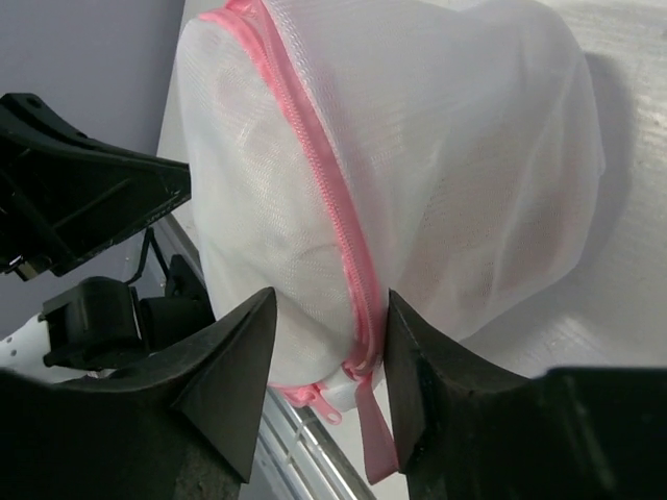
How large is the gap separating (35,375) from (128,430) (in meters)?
0.41

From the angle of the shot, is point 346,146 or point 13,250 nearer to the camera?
point 346,146

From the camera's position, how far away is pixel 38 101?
0.803ft

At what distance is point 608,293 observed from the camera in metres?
0.19

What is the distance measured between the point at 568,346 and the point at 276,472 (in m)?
0.30

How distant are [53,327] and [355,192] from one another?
0.39 meters

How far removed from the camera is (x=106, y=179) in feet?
0.72

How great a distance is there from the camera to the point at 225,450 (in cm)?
8.7

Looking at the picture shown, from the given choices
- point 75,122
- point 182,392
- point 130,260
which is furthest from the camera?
point 130,260

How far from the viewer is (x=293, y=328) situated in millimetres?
147

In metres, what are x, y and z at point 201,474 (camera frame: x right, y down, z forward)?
(-0.026, 0.042, 0.076)

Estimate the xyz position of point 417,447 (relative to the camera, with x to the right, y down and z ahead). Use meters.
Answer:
(0.014, 0.037, 0.076)

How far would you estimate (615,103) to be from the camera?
7.20 inches

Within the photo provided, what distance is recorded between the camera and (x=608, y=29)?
18.5cm

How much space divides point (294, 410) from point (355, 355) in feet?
0.82

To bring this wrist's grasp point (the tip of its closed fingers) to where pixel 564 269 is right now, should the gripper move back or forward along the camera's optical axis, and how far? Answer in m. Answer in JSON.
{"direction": "forward", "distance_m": 0.042}

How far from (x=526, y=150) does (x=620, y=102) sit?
5.7 centimetres

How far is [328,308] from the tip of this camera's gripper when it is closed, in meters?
0.01

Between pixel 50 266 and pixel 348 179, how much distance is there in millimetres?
193

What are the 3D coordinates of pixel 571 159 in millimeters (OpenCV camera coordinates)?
(104, -40, 184)

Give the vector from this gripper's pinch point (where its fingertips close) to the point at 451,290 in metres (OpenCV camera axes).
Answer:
(0.050, -0.001, 0.018)

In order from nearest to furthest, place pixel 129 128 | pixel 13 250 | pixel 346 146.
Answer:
pixel 346 146 → pixel 13 250 → pixel 129 128

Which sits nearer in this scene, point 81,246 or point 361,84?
point 361,84

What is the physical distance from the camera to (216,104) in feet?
0.46

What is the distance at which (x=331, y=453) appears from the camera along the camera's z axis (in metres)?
0.33

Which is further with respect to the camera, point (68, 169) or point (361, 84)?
point (68, 169)

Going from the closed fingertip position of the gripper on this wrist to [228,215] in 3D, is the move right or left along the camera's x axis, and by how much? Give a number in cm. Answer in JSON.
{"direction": "left", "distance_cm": 3.7}
